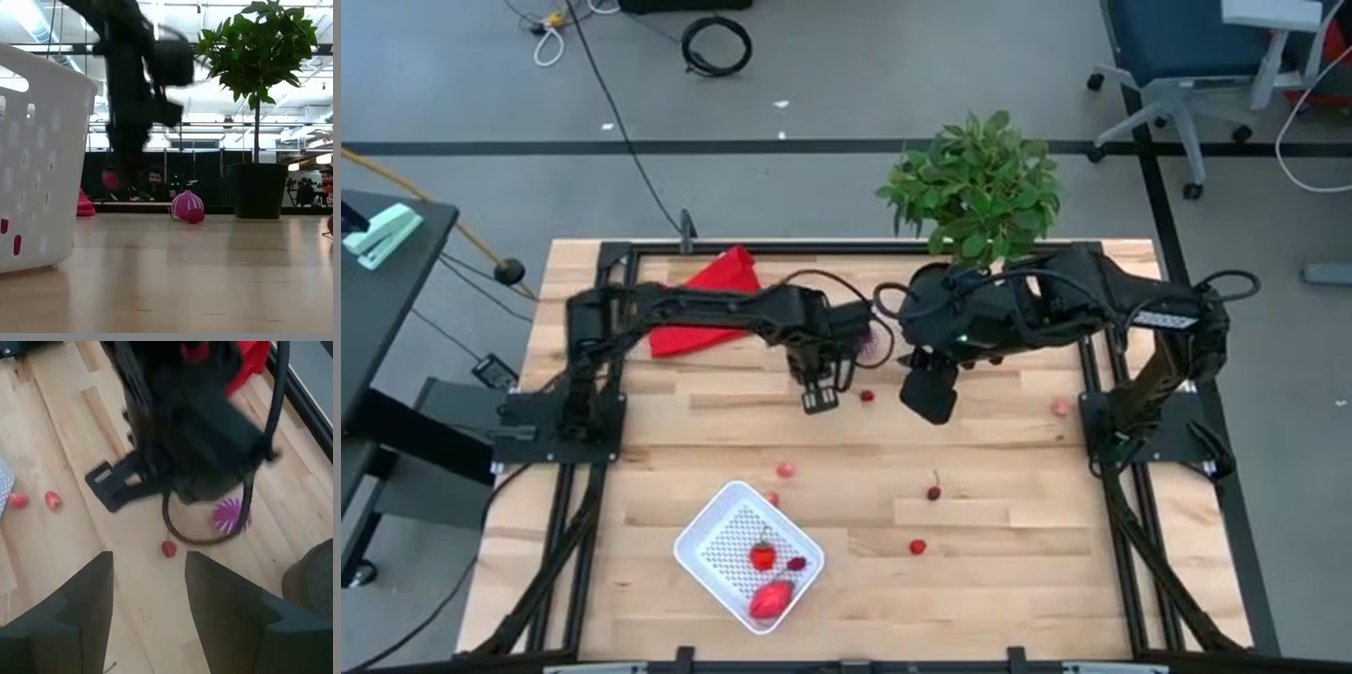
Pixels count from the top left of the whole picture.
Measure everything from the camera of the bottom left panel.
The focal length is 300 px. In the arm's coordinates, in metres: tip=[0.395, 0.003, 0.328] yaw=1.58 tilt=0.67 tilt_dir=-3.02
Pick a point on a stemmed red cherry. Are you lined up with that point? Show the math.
Stemmed red cherry: at (169, 549)
Going straight down, the gripper lands at: (154, 593)
Offset right in the image ≈ 0.025 m
Offset up in the image ≈ 0.061 m
Image right, in the arm's axes = (cos(yaw), sin(yaw)) = (cos(1.58), sin(1.58)) = (-0.009, 1.000)
Image up, in the arm's axes = (-sin(yaw), cos(yaw)) = (-1.000, -0.009)
Move = offset right × image right + offset up × image up = 0.025 × (-0.009, 1.000) + 0.061 × (-1.000, -0.009) = (-0.061, 0.024) m
New position = tip + move = (0.395, 0.003) + (-0.061, 0.024) = (0.334, 0.027) m
Distance to move = √((-0.061)² + 0.024²) = 0.066 m
Lined up (within 0.02 m)? 0.066 ≥ 0.02, so no
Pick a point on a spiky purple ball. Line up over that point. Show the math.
Spiky purple ball: at (229, 512)
Going straight down, the gripper lands at: (154, 593)
Offset right in the image ≈ 0.109 m
Offset up in the image ≈ 0.107 m
Image right, in the arm's axes = (cos(yaw), sin(yaw)) = (cos(1.58), sin(1.58)) = (-0.009, 1.000)
Image up, in the arm's axes = (-sin(yaw), cos(yaw)) = (-1.000, -0.009)
Move = offset right × image right + offset up × image up = 0.109 × (-0.009, 1.000) + 0.107 × (-1.000, -0.009) = (-0.108, 0.108) m
New position = tip + move = (0.395, 0.003) + (-0.108, 0.108) = (0.287, 0.111) m
Distance to move = √((-0.108)² + 0.108²) = 0.153 m
Lined up before the move (within 0.02 m)? 0.153 ≥ 0.02, so no
